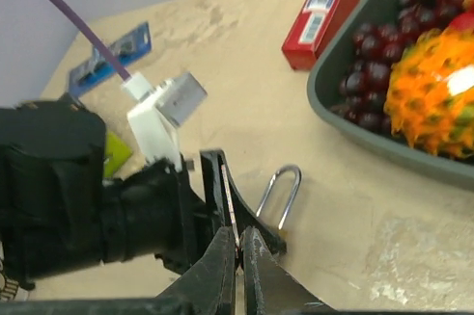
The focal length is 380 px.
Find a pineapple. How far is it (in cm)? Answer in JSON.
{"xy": [466, 92], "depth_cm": 26.3}
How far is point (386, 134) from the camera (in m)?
0.36
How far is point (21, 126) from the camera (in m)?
0.20
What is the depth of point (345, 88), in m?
0.36
